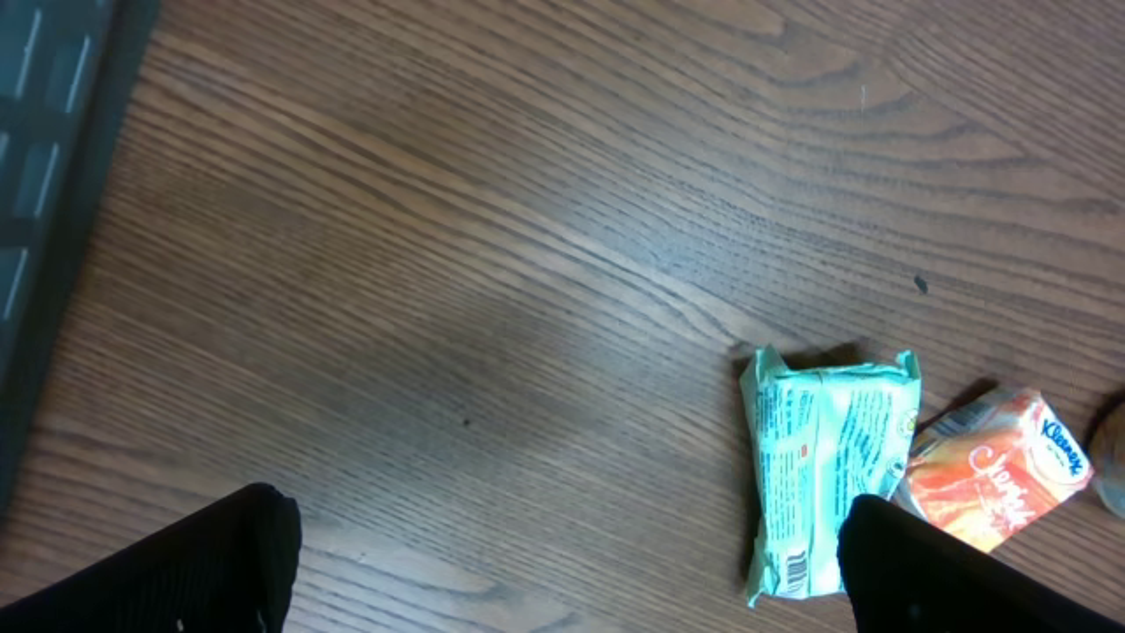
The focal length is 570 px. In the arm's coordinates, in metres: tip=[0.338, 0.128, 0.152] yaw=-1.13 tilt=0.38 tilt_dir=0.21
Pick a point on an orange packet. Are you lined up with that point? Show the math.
Orange packet: pixel (997, 466)
Where the gripper would land: (529, 362)
Gap right in the image ≈ 0.204 m
Gap up in the image ≈ -0.043 m
Image right, in the arm's axes = (cos(yaw), sin(yaw)) = (cos(-1.13), sin(-1.13)) = (0.427, -0.904)
Image up, in the arm's axes = (-sin(yaw), cos(yaw)) = (0.904, 0.427)
Move = gap right * image right + gap up * image up = 0.204 * (0.427, -0.904) + (-0.043) * (0.904, 0.427) = (0.048, -0.203) m
Target = tip + move = (0.338, 0.128) + (0.048, -0.203) = (0.386, -0.075) m
Length of the move = sqrt(0.048^2 + (-0.203)^2) = 0.209 m
Lined up (within 0.02 m)? 0.209 >= 0.02, so no
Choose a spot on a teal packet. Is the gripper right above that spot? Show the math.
Teal packet: pixel (834, 414)
Where the gripper would land: (529, 362)
Gap right in the image ≈ 0.127 m
Gap up in the image ≈ -0.018 m
Image right, in the arm's axes = (cos(yaw), sin(yaw)) = (cos(-1.13), sin(-1.13)) = (0.427, -0.904)
Image up, in the arm's axes = (-sin(yaw), cos(yaw)) = (0.904, 0.427)
Move = gap right * image right + gap up * image up = 0.127 * (0.427, -0.904) + (-0.018) * (0.904, 0.427) = (0.038, -0.122) m
Target = tip + move = (0.338, 0.128) + (0.038, -0.122) = (0.376, 0.006) m
Length of the move = sqrt(0.038^2 + (-0.122)^2) = 0.128 m
Lined up (within 0.02 m)? 0.128 >= 0.02, so no
